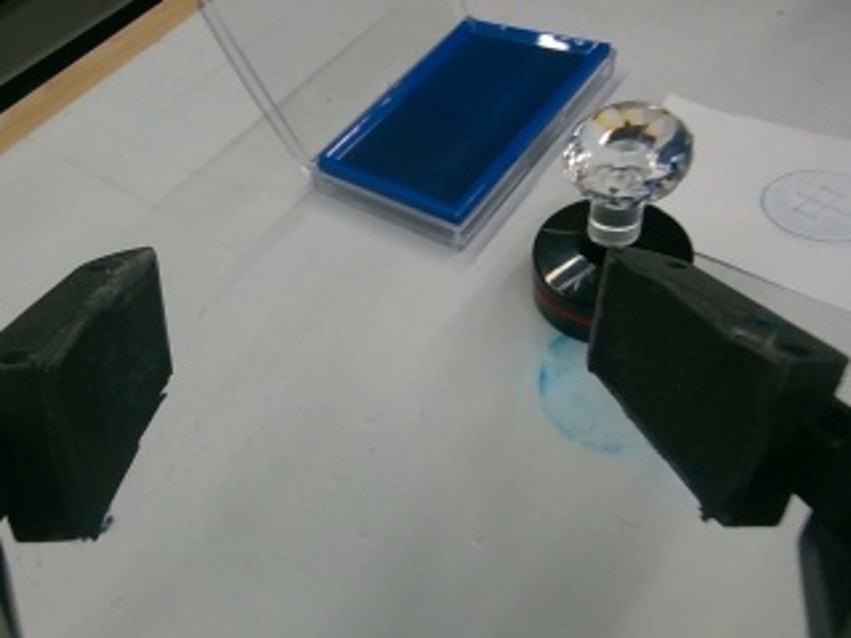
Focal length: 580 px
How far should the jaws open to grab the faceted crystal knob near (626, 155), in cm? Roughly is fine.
around 3 cm
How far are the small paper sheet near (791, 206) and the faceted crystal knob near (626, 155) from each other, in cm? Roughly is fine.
around 11 cm
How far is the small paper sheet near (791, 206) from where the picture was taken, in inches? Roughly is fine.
around 9 in
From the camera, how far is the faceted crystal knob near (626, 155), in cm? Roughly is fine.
around 16 cm
